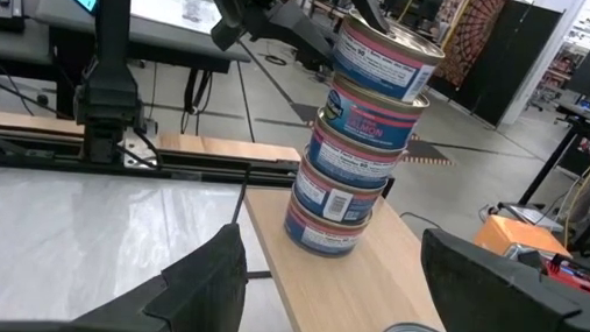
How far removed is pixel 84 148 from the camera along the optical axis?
60.8 cm

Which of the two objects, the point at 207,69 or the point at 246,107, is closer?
the point at 207,69

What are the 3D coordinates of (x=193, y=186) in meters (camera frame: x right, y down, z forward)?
(-0.177, 0.037, 0.662)

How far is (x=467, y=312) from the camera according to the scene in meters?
0.081

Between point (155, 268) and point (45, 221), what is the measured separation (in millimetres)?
159

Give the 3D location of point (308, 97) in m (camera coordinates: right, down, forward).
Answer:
(0.160, -0.766, 4.214)

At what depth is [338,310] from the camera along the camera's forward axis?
0.312 m

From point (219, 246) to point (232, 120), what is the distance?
9.955ft

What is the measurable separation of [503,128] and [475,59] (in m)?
1.143

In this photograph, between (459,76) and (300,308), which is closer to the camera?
(300,308)

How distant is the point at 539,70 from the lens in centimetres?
518.6

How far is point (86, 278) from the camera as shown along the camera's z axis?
44.0cm

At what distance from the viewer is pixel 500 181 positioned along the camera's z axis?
3.823 meters

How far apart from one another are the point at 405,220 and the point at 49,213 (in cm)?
238.4

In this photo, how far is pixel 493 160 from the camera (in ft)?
14.242

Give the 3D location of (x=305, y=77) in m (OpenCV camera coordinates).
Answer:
(0.141, -1.147, 4.901)

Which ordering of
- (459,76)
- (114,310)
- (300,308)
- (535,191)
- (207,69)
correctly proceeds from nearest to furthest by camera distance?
(114,310)
(300,308)
(207,69)
(535,191)
(459,76)

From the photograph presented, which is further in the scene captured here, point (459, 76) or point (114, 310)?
point (459, 76)

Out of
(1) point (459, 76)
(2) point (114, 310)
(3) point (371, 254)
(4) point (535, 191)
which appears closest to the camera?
(2) point (114, 310)

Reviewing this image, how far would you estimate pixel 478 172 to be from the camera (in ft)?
12.601

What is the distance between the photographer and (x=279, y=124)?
10.796 feet

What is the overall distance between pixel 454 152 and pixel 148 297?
453.9 centimetres

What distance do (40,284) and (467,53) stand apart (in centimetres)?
628.1
